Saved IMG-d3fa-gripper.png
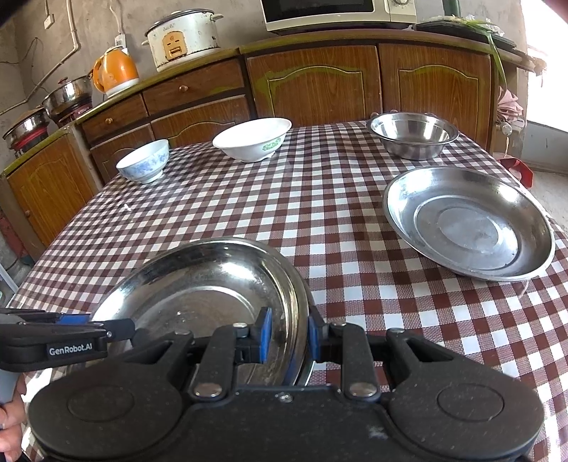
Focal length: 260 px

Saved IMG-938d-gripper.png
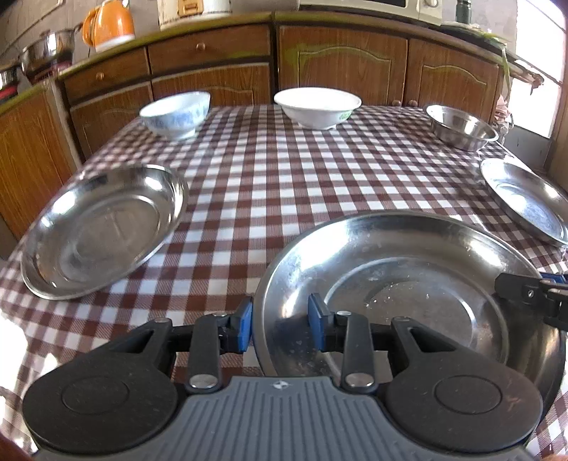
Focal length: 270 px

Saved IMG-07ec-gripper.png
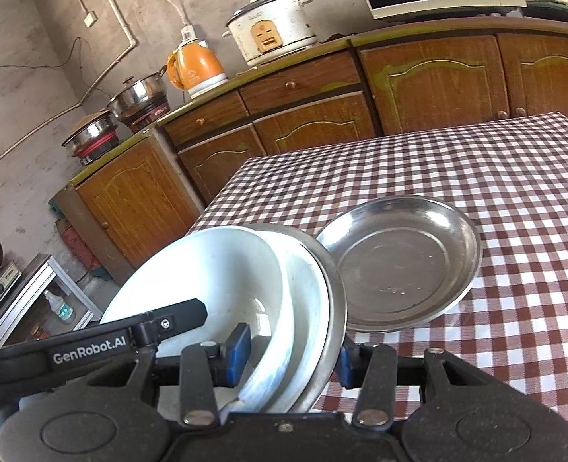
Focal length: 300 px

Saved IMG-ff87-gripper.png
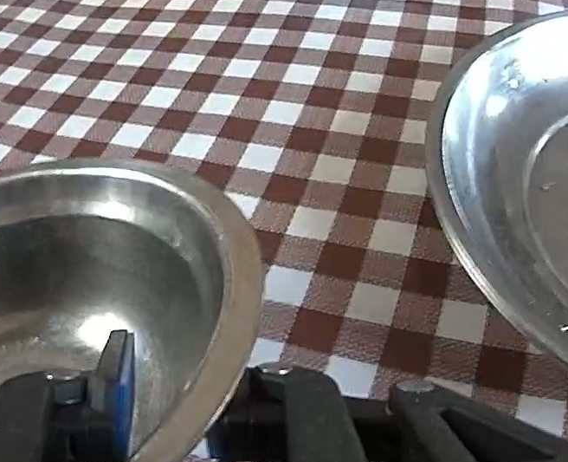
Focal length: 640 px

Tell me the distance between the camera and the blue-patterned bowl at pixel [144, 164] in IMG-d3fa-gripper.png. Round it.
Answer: About 0.45 m.
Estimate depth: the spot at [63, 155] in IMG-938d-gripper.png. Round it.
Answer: Depth: 0.70 m.
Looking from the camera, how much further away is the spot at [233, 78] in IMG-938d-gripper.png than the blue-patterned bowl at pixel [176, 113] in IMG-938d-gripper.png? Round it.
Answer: Depth difference is 0.30 m.
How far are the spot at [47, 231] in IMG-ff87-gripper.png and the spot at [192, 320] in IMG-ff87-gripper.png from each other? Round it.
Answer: ~0.06 m
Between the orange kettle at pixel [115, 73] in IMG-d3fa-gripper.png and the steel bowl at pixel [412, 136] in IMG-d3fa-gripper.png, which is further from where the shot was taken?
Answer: The orange kettle is the farther one.
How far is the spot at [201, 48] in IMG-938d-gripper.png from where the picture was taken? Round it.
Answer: Close to 0.57 m.
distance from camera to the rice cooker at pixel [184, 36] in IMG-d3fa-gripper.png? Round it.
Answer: Depth: 0.64 m.
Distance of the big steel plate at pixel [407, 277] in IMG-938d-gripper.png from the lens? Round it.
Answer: I'd say 0.18 m.
